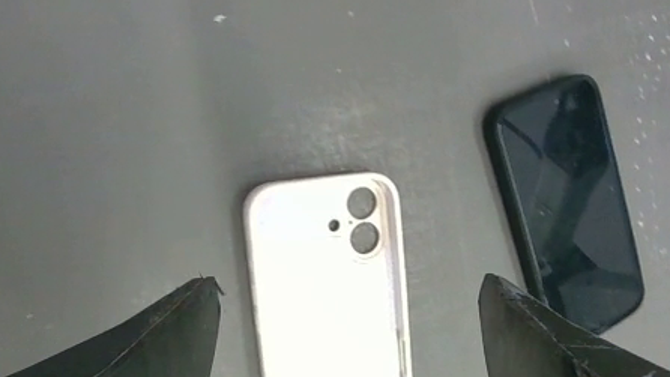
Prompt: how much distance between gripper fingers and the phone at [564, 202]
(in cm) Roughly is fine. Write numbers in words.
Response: twenty-two centimetres

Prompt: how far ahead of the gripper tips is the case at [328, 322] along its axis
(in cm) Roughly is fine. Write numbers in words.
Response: seven centimetres

